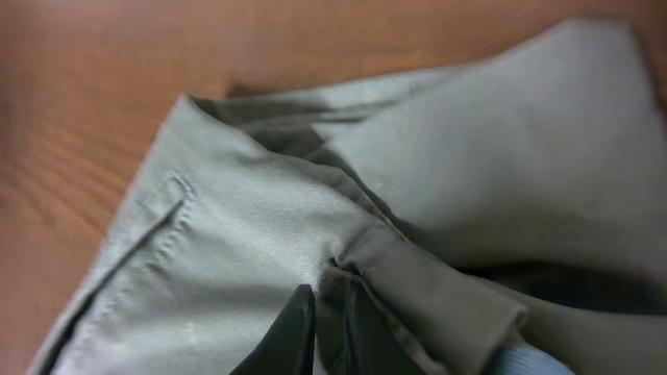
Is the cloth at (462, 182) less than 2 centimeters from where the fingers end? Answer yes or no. no
